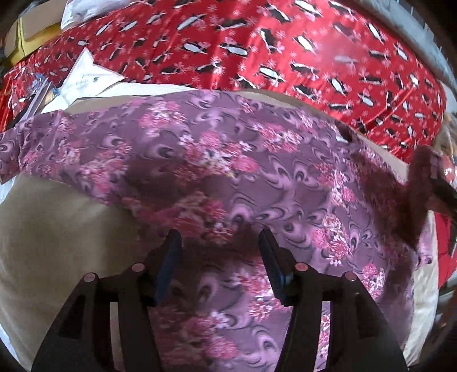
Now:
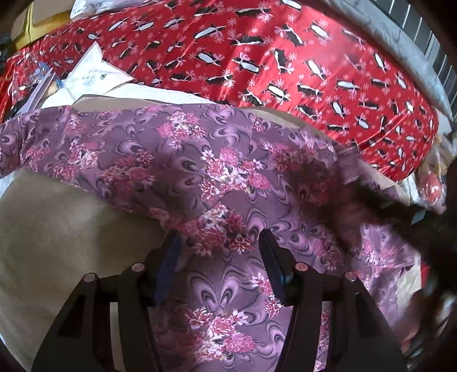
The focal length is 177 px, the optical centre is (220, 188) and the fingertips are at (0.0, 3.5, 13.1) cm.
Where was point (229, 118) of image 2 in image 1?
[214, 102]
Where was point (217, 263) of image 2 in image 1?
[191, 256]
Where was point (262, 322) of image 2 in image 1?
[246, 326]
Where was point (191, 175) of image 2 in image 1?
[166, 161]
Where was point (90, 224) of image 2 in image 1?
[73, 218]
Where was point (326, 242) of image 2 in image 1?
[329, 231]
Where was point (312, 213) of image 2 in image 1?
[311, 198]
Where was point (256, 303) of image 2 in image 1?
[238, 304]
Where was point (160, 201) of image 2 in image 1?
[133, 191]
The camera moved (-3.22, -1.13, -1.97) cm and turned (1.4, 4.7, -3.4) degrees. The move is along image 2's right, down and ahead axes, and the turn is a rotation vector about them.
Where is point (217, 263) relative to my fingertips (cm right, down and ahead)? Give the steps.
Match in image 1: (191, 256)
Lens distortion: small
With the camera's turn undone = (191, 256) rotated by (-1.4, -4.7, 3.4) degrees = (171, 260)
Disparity in x = 171 − 217 = -46 px
Pixels from centre = 171 − 220 = -49 px
Depth = (focal length × move right − pixels from centre × move ahead) / disparity = (177 × (-3.22) − (-49) × (-1.97)) / (-46) = (-569.94 − 96.53) / (-46) = -666.47 / (-46) = 14.5 cm
Right of the camera ≈ -0.3 cm
Down from the camera ≈ 6.6 cm
From the fingertips = (right, down, depth) − fingertips = (-0.3, 6.6, 14.5) − (0.0, 3.5, 13.1) = (-0.3, 3.1, 1.4) cm
Between the fingers? no
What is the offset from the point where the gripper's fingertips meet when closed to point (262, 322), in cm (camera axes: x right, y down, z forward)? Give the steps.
Match in image 1: (246, 326)
Lens distortion: too large to triangulate
Estimated depth ≈ 12.0 cm
Right of the camera ≈ 3.7 cm
Down from the camera ≈ 11.8 cm
From the fingertips = (right, down, depth) − fingertips = (3.7, 11.8, 12.0) − (0.0, 3.5, 13.1) = (3.7, 8.3, -1.1) cm
Between the fingers? no
